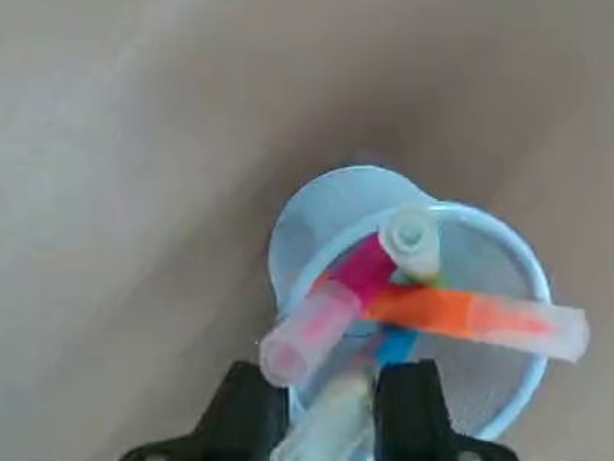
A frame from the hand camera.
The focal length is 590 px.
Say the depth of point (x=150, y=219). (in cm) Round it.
25 centimetres.
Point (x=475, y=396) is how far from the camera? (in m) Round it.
0.20 metres.
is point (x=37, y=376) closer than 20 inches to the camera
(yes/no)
Yes.
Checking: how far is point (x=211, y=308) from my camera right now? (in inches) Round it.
11 inches.
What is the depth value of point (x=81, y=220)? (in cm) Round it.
25 centimetres.
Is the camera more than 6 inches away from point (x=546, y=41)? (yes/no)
Yes.
